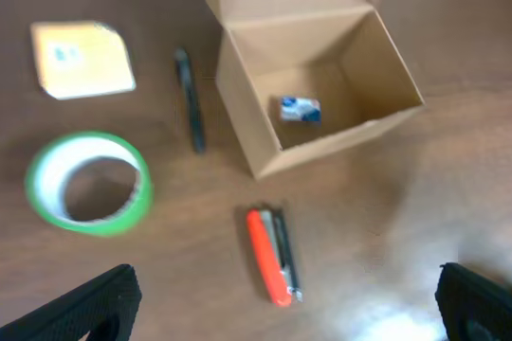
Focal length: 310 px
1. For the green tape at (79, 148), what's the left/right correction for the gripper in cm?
20 left
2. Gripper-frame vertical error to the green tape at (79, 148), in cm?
3 down
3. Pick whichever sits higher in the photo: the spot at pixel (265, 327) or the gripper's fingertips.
the gripper's fingertips
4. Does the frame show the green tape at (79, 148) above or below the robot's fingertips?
above
